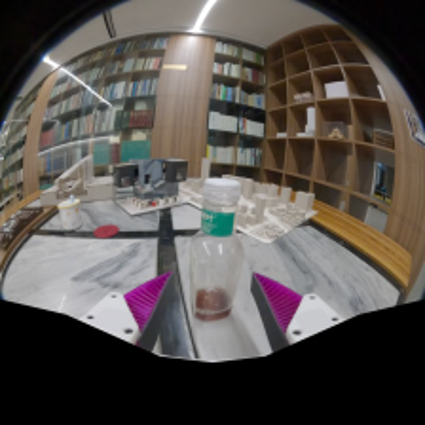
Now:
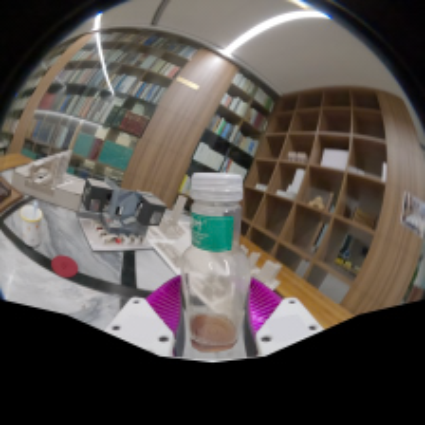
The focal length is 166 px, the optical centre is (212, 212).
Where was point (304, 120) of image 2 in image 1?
[296, 63]
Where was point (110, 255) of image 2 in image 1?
[148, 214]
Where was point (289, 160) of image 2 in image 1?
[297, 102]
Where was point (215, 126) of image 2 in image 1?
[217, 93]
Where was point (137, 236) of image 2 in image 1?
[170, 196]
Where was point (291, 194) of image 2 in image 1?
[310, 132]
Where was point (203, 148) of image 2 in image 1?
[215, 116]
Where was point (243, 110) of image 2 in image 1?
[238, 72]
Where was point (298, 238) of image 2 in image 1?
[331, 174]
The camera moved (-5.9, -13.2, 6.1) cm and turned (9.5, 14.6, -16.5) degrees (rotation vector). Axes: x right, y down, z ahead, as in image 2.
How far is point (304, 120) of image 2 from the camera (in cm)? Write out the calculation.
In image 1: (296, 63)
Lens distortion: too large to triangulate
Depth ≈ 210.3 cm
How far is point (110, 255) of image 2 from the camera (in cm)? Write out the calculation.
In image 1: (148, 214)
Lens distortion: too large to triangulate
Depth ≈ 46.8 cm
